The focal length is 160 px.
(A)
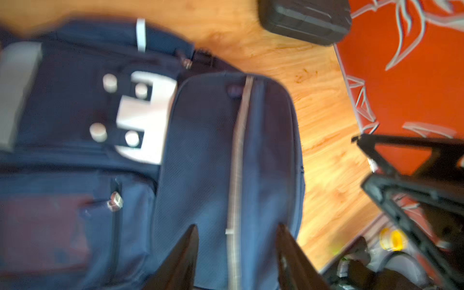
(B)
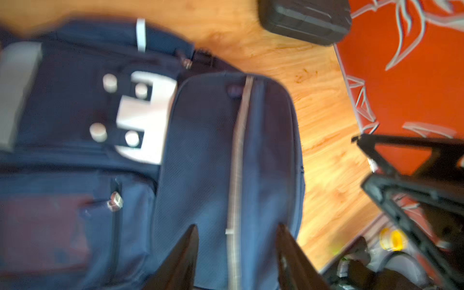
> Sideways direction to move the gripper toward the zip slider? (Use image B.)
left
